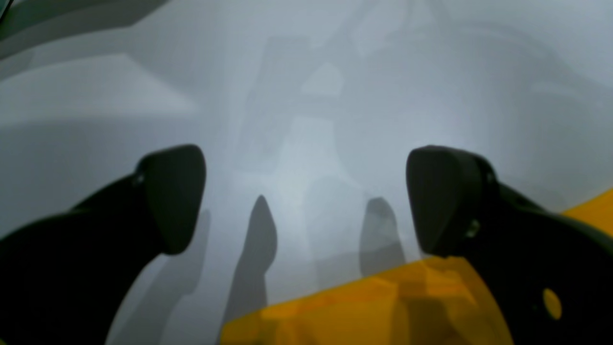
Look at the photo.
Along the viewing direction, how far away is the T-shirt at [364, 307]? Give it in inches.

5.0

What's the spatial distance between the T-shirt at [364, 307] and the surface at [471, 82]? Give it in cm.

14.0

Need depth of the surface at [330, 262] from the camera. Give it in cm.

13.9

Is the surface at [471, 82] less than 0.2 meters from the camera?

Yes

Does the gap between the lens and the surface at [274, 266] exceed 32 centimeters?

No

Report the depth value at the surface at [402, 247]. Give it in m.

0.134

